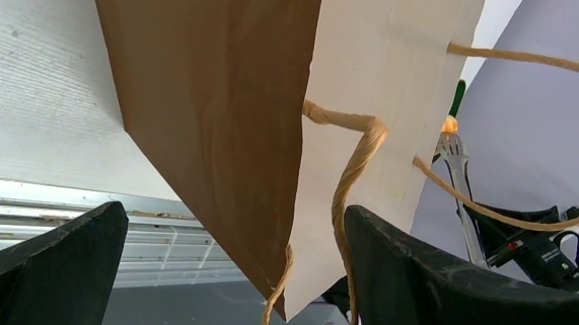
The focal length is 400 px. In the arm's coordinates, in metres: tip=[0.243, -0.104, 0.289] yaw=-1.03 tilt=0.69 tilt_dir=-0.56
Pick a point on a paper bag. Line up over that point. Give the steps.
Paper bag: at (208, 4)
Spot straight below the gripper: (49, 40)
Offset right in the picture ≈ 0.039 m
Offset up in the picture ≈ 0.057 m
Picture right, in the arm's axes = (cos(yaw), sin(yaw)) = (cos(-1.03), sin(-1.03)) = (0.515, -0.857)
Picture up, in the arm's axes = (-sin(yaw), cos(yaw)) = (0.857, 0.515)
Move = offset right × picture right + offset up × picture up = 0.039 × (0.515, -0.857) + 0.057 × (0.857, 0.515) = (0.069, -0.004) m
New position = tip + move = (0.243, -0.104) + (0.069, -0.004) = (0.312, -0.108) m
Length of the move = √(0.069² + (-0.004)²) = 0.069 m
Lined up before moving (within 0.02 m)? 0.069 ≥ 0.02, so no
